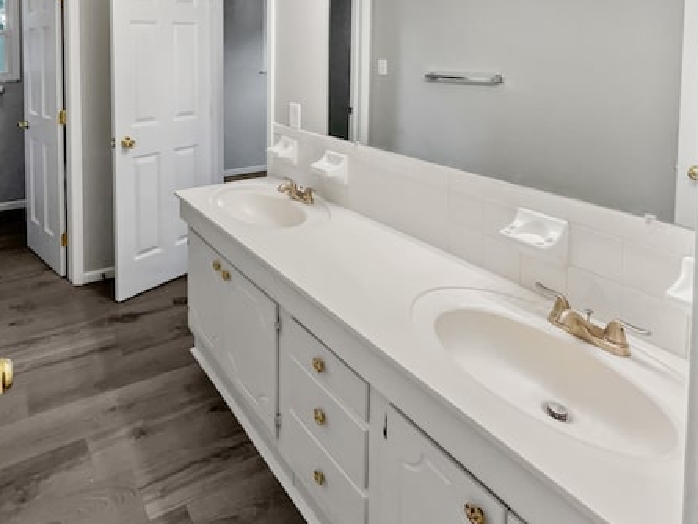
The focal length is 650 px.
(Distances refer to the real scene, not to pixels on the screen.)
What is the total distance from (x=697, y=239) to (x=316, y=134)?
7.60ft

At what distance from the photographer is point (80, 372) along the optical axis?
2.81m

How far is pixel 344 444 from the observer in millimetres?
1591

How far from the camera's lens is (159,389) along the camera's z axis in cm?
269

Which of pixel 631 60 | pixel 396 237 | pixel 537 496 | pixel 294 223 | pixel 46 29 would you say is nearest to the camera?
pixel 537 496

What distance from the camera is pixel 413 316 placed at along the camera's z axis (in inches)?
58.4

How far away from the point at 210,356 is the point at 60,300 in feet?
4.65

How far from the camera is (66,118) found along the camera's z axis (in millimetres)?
3658

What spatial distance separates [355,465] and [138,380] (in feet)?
5.01

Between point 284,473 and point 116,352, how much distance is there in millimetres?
1320

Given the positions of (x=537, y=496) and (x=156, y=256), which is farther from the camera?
(x=156, y=256)

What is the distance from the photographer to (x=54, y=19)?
359 cm

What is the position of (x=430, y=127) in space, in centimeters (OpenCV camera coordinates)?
(25, -42, 206)

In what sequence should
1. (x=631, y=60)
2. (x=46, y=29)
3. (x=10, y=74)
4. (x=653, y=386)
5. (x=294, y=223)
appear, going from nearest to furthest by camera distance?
1. (x=653, y=386)
2. (x=631, y=60)
3. (x=294, y=223)
4. (x=46, y=29)
5. (x=10, y=74)

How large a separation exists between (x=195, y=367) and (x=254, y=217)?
747 millimetres

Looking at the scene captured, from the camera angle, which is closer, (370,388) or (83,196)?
(370,388)

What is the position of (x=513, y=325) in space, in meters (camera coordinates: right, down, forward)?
(0.37, 0.14, 1.52)

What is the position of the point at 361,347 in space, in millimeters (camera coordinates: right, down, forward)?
(26, 188, 1445)

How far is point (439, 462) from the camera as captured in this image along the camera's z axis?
4.06ft

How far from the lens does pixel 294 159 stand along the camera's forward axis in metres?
2.85

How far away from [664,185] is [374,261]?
76 centimetres

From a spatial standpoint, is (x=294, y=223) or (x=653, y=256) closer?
(x=653, y=256)

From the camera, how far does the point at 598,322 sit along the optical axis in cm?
153
